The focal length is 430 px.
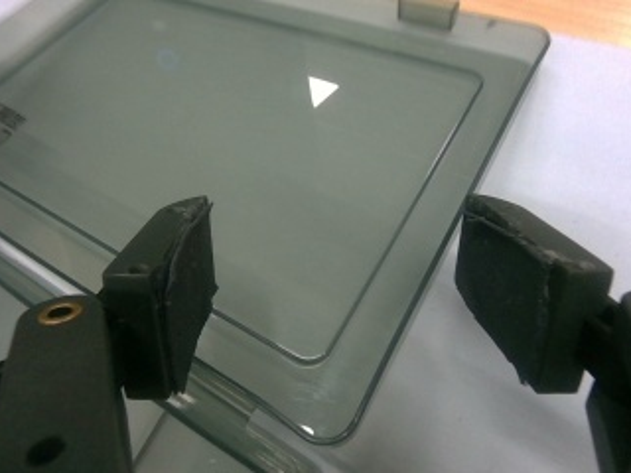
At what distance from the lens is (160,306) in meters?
0.072

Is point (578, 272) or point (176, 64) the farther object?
point (176, 64)

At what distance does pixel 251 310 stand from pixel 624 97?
0.420 ft

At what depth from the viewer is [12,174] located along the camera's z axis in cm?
16.3

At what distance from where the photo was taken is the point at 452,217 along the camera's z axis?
0.412ft

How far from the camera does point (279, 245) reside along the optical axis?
133 millimetres

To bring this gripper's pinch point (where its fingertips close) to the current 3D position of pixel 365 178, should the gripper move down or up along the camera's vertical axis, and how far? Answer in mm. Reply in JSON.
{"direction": "up", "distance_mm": 27}

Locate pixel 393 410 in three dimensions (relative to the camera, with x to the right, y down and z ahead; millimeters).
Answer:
(20, 45, 110)

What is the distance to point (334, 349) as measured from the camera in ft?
0.384

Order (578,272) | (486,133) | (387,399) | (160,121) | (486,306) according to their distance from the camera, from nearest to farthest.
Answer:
(578,272)
(486,306)
(387,399)
(486,133)
(160,121)

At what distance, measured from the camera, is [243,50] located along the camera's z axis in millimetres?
171

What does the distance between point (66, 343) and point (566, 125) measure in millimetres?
140

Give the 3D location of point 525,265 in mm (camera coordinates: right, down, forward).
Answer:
(36, 5, 75)

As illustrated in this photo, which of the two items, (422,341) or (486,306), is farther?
(422,341)

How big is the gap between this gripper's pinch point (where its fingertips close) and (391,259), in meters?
0.020

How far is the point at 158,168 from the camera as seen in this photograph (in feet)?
0.505

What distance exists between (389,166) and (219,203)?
5.7 centimetres

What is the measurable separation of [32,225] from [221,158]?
0.233 feet

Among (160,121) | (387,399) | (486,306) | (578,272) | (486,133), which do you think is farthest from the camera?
(160,121)

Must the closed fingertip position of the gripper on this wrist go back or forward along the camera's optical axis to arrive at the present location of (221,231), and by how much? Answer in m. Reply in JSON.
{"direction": "forward", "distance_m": 0.027}

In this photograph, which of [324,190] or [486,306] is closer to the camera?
[486,306]

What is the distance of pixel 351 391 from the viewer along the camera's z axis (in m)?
0.113

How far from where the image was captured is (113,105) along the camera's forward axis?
0.565 ft

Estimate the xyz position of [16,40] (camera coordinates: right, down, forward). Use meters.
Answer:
(-0.148, -0.097, 0.206)

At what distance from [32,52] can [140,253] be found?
0.185 meters

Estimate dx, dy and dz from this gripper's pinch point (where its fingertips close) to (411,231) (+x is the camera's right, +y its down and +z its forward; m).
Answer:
(0.022, -0.010, 0.014)

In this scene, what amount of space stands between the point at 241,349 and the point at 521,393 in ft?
0.241
